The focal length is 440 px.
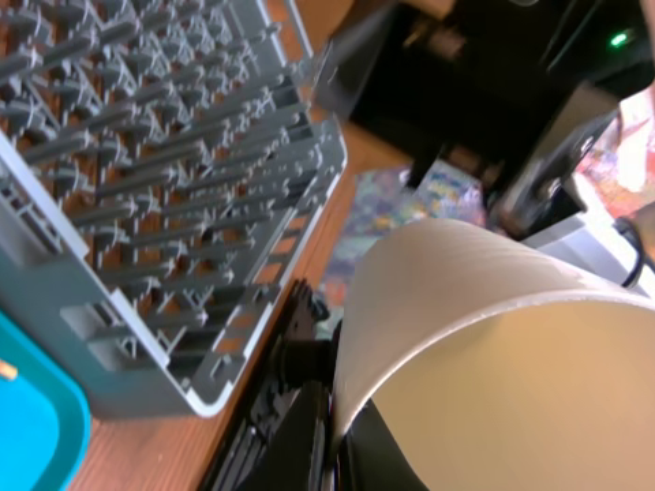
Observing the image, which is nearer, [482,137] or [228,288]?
[482,137]

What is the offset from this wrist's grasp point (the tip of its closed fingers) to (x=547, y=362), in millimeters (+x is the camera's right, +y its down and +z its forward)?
(63, 0, 31)

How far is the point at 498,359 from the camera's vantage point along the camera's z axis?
0.137 meters

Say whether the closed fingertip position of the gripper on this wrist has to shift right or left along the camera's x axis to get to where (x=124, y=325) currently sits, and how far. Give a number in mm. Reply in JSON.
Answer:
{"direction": "left", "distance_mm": 135}

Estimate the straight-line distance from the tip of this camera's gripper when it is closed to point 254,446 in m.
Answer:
0.469

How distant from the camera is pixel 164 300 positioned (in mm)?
433

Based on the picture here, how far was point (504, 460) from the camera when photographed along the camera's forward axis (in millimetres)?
120

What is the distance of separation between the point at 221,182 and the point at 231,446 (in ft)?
0.962

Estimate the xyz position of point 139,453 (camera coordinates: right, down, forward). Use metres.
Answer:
(-0.164, 0.183, 0.388)

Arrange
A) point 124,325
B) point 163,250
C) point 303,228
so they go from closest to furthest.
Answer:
point 124,325, point 163,250, point 303,228

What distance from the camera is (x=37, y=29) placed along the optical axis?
33.8 cm

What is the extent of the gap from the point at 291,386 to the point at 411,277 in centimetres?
50.4

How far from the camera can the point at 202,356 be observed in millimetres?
403

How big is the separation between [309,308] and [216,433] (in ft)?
0.780

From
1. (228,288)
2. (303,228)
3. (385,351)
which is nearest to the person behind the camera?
(385,351)

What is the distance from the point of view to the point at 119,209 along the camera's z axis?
36.4cm

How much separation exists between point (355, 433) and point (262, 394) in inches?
19.39

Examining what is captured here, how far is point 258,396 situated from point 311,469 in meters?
0.492

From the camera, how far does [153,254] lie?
42.9 centimetres

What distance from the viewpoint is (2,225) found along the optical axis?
0.848ft

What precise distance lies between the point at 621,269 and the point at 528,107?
0.199 m

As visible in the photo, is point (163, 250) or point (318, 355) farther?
point (318, 355)

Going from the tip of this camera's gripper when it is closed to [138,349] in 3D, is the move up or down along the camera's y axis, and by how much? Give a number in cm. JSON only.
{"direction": "down", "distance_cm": 4.0}

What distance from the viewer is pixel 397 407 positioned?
133 mm

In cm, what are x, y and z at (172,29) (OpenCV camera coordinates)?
(-16.9, -23.6, 48.4)

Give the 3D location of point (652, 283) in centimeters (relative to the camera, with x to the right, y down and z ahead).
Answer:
(26.4, 3.0, 35.2)

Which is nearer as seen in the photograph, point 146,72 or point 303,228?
point 146,72
